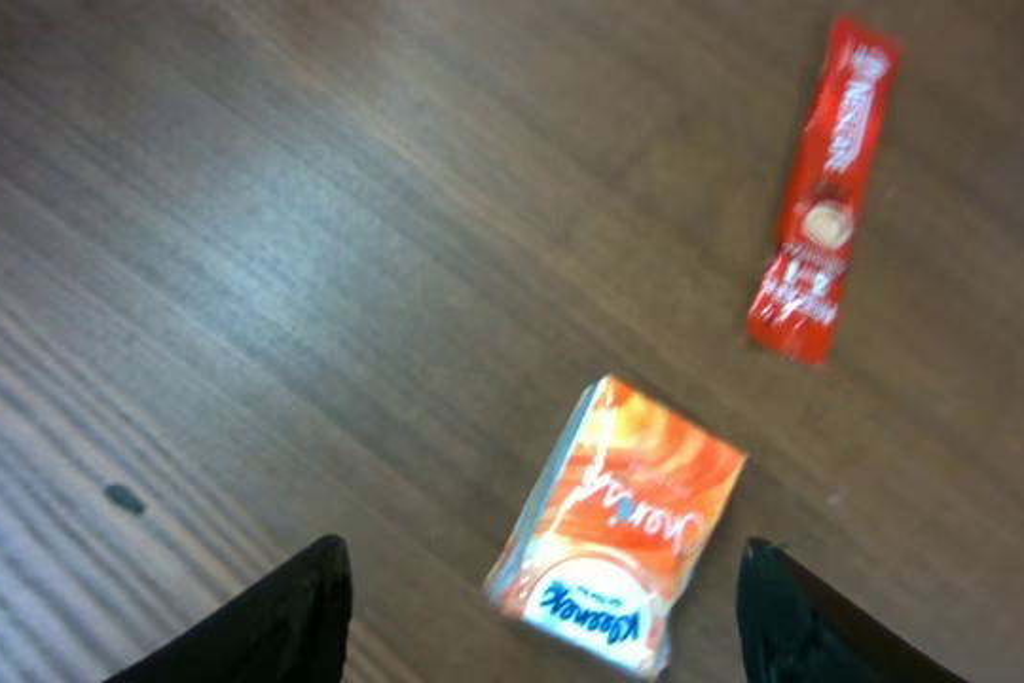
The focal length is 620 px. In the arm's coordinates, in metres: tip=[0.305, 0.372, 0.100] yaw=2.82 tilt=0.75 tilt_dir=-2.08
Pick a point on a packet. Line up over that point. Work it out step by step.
Packet: pixel (590, 575)
Spot straight below the gripper: (486, 549)
Gap right in the image ≈ 0.027 m
Gap up in the image ≈ -0.007 m
Image right, in the arm's axes = (cos(yaw), sin(yaw)) = (cos(2.82), sin(2.82)) = (-0.949, 0.316)
Image up, in the arm's axes = (-sin(yaw), cos(yaw)) = (-0.316, -0.949)
Move = gap right · image right + gap up · image up = 0.027 · (-0.949, 0.316) + (-0.007) · (-0.316, -0.949) = (-0.023, 0.015) m
Target = tip + move = (0.305, 0.372) + (-0.023, 0.015) = (0.282, 0.387) m
Length of the move = √((-0.023)² + 0.015²) = 0.027 m
Lined up to begin with (within 0.02 m)? 0.027 ≥ 0.02, so no
